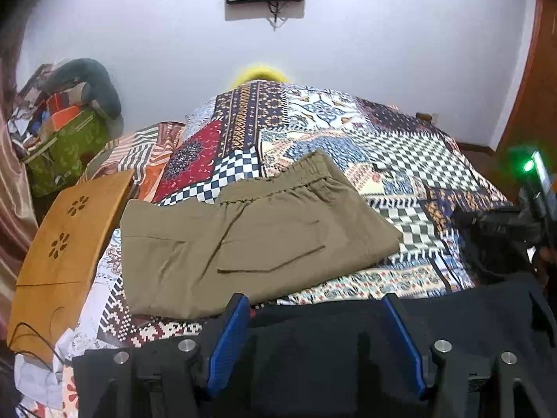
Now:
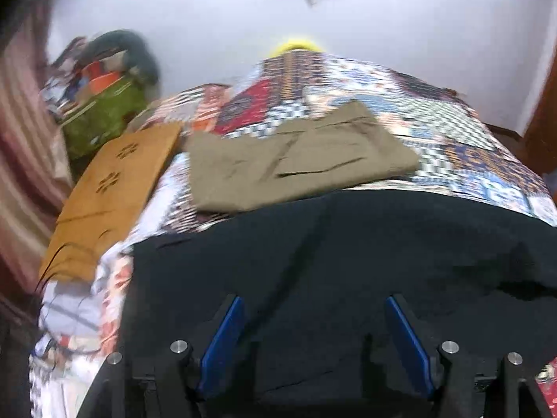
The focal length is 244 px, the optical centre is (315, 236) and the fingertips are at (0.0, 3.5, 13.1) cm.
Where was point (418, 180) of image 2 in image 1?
[396, 260]
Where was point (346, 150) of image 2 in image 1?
[305, 232]
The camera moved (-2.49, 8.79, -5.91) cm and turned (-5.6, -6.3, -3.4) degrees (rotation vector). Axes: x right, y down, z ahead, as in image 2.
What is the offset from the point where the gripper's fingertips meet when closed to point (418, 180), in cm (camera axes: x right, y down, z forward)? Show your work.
Match in image 1: (396, 260)
Lens distortion: too large to triangulate
Depth: about 31.7 cm
Right of the camera: about 14.6 cm
Down from the camera: about -8.1 cm
Offset = (right, down, depth) - fingertips = (14.6, -8.1, 31.7) - (0.0, 3.5, 13.1) = (14.6, -11.6, 18.6) cm
Between the fingers? no
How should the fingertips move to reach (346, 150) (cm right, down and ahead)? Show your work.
Match in image 1: (305, 232)
Lens distortion: too large to triangulate
Depth: about 31.5 cm
Right of the camera: about 4.3 cm
Down from the camera: about -11.8 cm
Offset = (right, down, depth) - fingertips = (4.3, -11.8, 31.5) - (0.0, 3.5, 13.1) = (4.3, -15.3, 18.4) cm
Between the fingers? no
